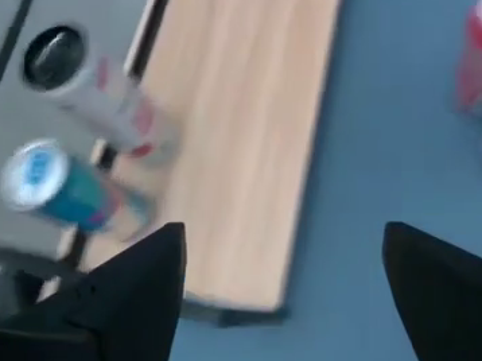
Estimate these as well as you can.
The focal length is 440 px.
If something struck the silver-topped can at [70, 73] on its right as seen in the photo, would the silver-topped can at [70, 73] move toward the edge or the middle of the frame?
Options: the edge | the middle

the edge

If someone wants the gripper to touch the silver-topped can at [70, 73], which way, right or left, should they move it in the camera's view?
Options: right | left

left

Of the left or right border of the picture, which does the blue-and-silver can at [55, 187] sit nearer to?
Options: right | left

left

